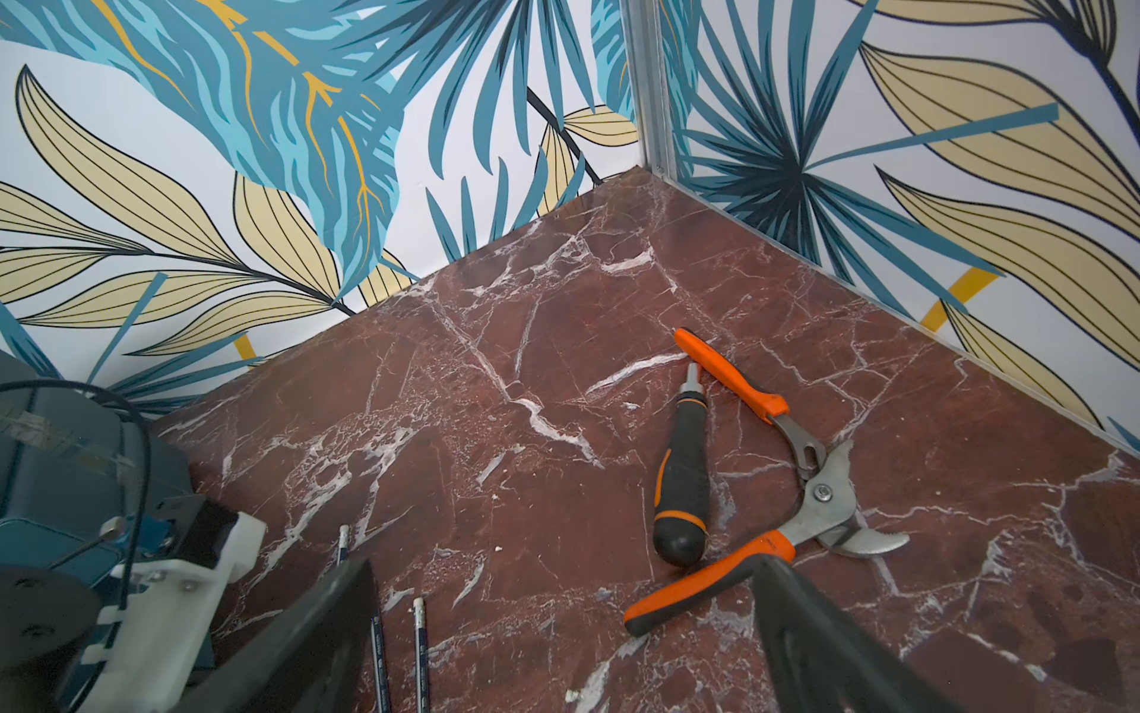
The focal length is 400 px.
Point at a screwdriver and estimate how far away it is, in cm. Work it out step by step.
Location: (683, 473)
Edges: (661, 463), (705, 465)
Apparent span = sqrt((705 - 661)^2 + (465 - 463)^2) = 44 px
Physical span ≈ 3.0 cm
Distance = focal length * physical span / apparent span = 400 * 3.0 / 44 = 27.3 cm
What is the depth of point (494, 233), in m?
0.637
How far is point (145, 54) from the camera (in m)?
0.400
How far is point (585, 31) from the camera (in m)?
0.532
